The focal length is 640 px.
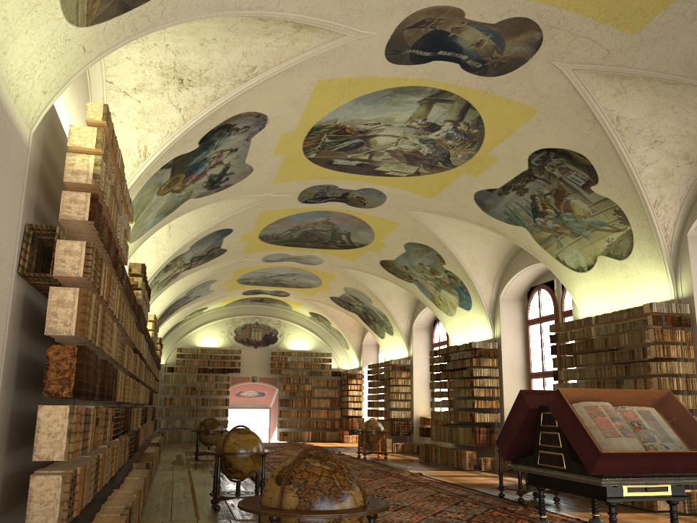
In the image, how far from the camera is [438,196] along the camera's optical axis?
54.6 ft

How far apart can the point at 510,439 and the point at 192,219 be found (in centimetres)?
1237

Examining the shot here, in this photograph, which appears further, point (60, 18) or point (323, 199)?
point (323, 199)

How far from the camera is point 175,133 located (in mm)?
10254

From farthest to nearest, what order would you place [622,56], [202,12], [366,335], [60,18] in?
[366,335] → [622,56] → [202,12] → [60,18]

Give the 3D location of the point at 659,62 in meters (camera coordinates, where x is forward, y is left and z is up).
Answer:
(9.85, -4.74, 3.04)

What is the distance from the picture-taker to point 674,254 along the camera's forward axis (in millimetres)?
13075

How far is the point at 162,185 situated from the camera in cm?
1185

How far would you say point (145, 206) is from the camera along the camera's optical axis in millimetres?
12031

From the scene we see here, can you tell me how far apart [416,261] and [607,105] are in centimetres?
1095

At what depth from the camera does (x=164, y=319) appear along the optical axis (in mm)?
27922

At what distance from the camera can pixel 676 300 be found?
510 inches

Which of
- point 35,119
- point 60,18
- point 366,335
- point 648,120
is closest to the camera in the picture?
point 60,18

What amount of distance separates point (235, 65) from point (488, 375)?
13.3 m

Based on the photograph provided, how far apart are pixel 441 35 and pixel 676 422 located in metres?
6.72

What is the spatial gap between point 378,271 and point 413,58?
14146mm

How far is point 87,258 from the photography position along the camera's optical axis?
6.18 metres

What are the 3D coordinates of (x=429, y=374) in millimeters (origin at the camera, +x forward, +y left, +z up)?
(27468, -3471, -4853)

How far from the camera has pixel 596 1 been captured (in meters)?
9.07

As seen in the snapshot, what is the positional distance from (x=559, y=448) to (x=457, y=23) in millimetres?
6534

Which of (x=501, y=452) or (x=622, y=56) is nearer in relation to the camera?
(x=501, y=452)

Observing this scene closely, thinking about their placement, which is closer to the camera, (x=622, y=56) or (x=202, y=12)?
(x=202, y=12)

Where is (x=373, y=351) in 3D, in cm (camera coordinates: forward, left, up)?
(3522, -135, -495)
